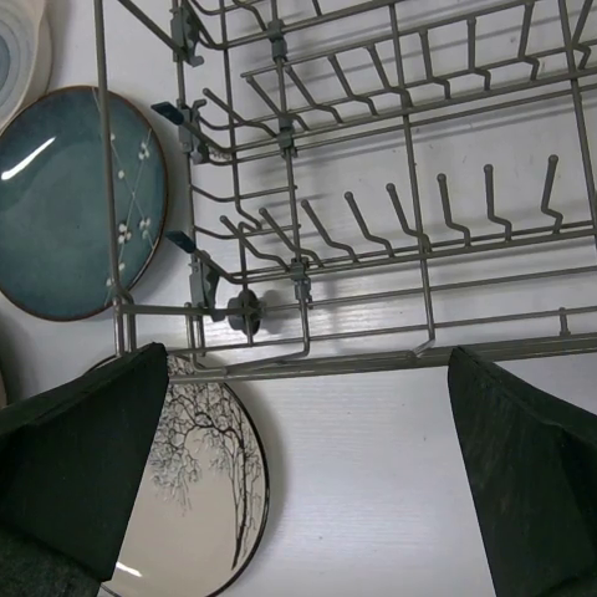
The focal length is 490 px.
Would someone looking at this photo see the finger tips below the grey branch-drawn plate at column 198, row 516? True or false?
False.
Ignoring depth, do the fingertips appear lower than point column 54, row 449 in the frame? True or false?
False.
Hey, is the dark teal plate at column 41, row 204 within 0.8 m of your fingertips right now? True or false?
True.
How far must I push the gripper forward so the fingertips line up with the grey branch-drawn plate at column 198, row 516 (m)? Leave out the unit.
0.039
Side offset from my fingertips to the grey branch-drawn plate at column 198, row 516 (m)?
0.101 to the left
